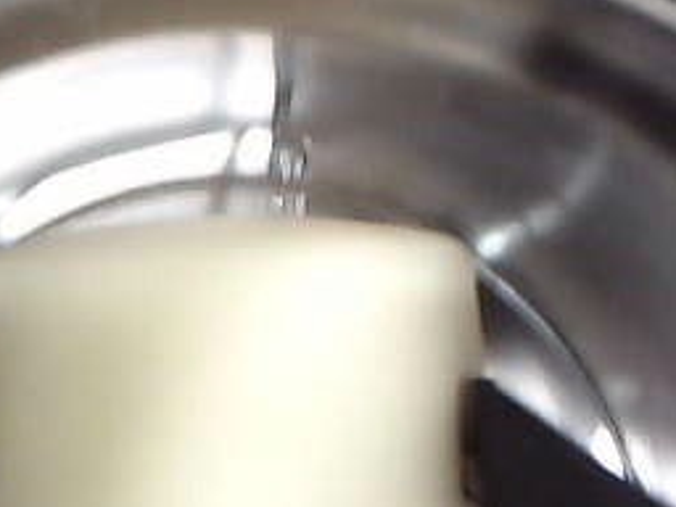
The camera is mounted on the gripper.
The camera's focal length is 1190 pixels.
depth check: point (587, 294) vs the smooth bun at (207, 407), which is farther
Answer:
point (587, 294)
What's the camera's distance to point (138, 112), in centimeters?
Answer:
11.7cm
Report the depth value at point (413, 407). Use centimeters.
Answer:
10.9cm
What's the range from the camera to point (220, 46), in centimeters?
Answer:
11.0cm
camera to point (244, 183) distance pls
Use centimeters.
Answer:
12.7cm
